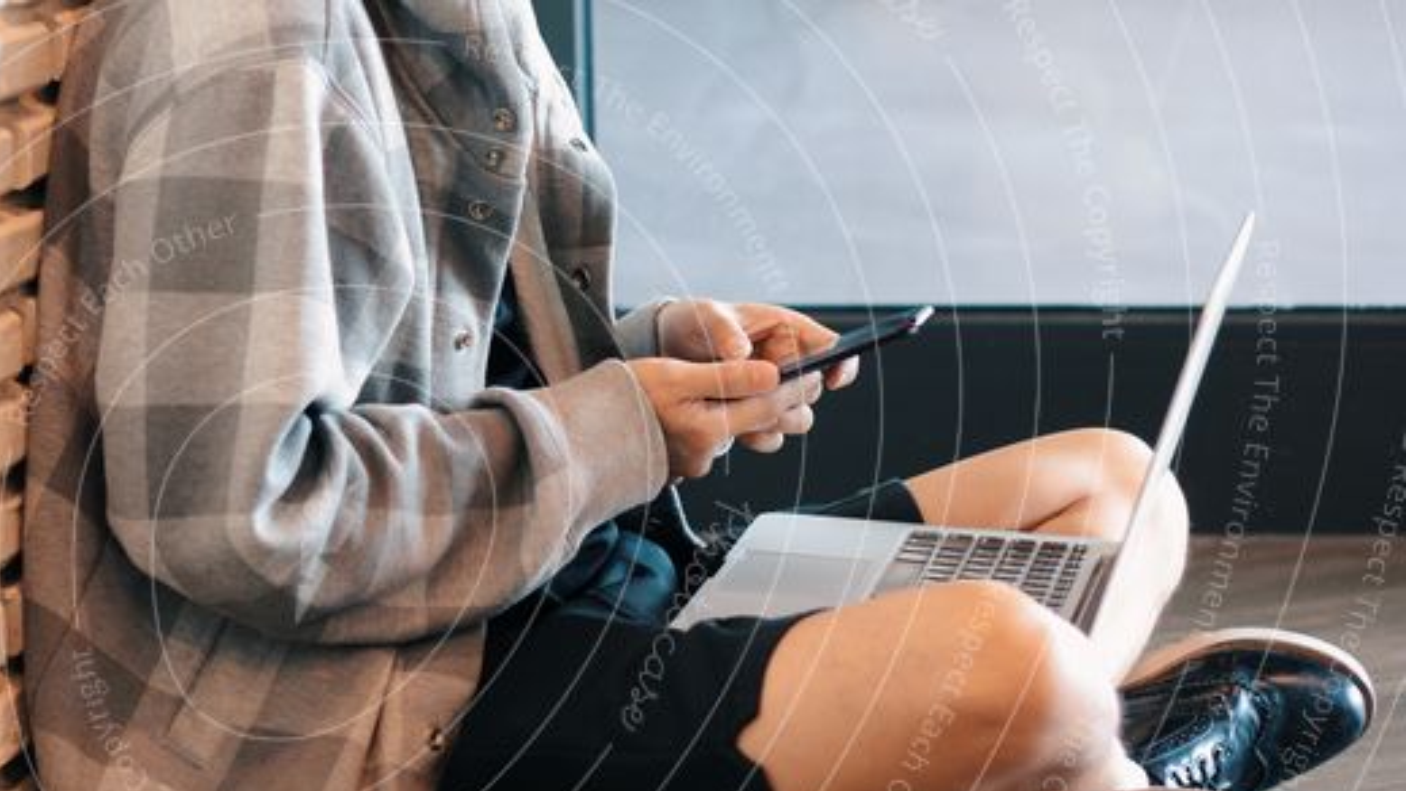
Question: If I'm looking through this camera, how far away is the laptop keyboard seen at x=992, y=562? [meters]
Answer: 2.454 meters

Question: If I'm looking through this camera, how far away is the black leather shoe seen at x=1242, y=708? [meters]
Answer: 2.452 meters

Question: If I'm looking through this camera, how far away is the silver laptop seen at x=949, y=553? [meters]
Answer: 2.482 meters

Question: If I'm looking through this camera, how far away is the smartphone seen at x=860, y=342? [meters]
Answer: 2.290 meters

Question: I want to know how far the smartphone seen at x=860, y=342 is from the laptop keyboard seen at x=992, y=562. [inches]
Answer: 8.6 inches

